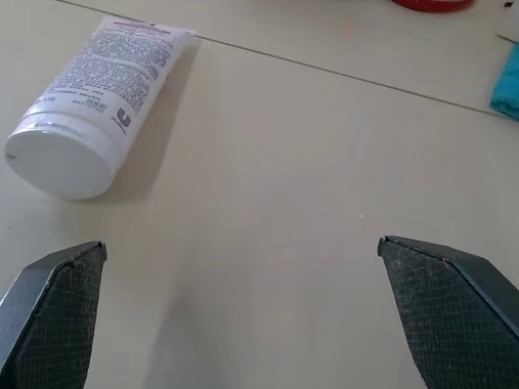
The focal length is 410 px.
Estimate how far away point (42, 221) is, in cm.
16.2
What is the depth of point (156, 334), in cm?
13.3
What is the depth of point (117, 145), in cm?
15.9
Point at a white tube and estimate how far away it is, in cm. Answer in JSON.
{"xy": [69, 145], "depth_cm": 14.8}
